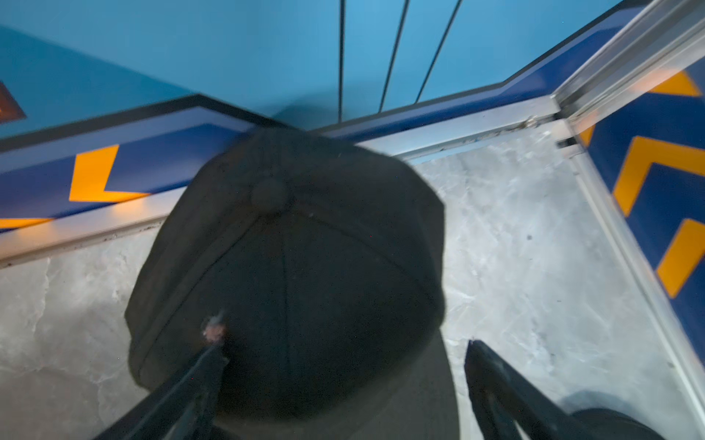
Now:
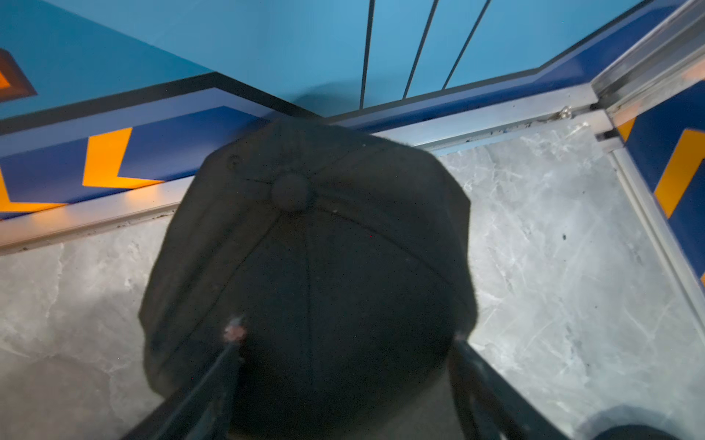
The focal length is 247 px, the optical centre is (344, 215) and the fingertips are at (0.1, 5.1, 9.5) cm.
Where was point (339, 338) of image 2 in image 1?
[312, 334]
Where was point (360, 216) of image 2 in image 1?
[335, 220]
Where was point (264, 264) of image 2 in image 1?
[242, 264]
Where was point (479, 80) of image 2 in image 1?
[450, 94]
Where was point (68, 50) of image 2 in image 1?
[58, 77]
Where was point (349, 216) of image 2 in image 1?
[324, 220]
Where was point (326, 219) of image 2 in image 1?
[303, 223]
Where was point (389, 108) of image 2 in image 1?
[367, 121]
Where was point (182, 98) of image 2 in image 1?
[167, 117]
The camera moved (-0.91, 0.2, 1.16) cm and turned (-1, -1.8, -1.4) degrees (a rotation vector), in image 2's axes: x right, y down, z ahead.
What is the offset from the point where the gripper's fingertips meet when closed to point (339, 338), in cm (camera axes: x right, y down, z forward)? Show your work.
In image 1: (312, 334)
Lens distortion: small
Corrected for the turn = (312, 334) rotated by (1, 1.8, 1.4) degrees = (317, 328)
Shift in x = 317 - 339 = -22 px
Pixels from centre = 317 - 344 = -27 px
Depth = (focal length · move right - pixels from centre · move ahead) / shift = (247 · (-0.91) - (-27) · 1.16) / (-22) = (-224.77 - (-31.32)) / (-22) = -193.45 / (-22) = 8.8 cm
Right of the camera ≈ -0.2 cm
Down from the camera ≈ 4.1 cm
Offset = (right, down, depth) - fingertips = (-0.2, 4.1, 8.8) - (0.1, 5.1, 9.5) = (-0.3, -1.0, -0.7) cm
Would the fingertips close on that exact spot? maybe
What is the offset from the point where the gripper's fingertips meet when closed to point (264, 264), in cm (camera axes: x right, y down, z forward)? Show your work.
In image 1: (242, 264)
Lens distortion: small
Corrected for the turn = (242, 264) rotated by (1, 1.8, 1.4) degrees = (250, 257)
Shift in x = 250 - 264 = -14 px
Pixels from centre = 250 - 344 = -94 px
Depth = (focal length · move right - pixels from centre · move ahead) / shift = (247 · (-0.91) - (-94) · 1.16) / (-14) = (-224.77 - (-109.04)) / (-14) = -115.73 / (-14) = 8.3 cm
Right of the camera = (x - centre x) · depth / focal length = (264 - 344) · 8.3 / 247 = -2.7 cm
Down from the camera = (y - centre y) · depth / focal length = (264 - 215) · 8.3 / 247 = 1.6 cm
Offset = (right, down, depth) - fingertips = (-2.7, 1.6, 8.3) - (0.1, 5.1, 9.5) = (-2.8, -3.5, -1.2) cm
Would the fingertips close on that exact spot? no
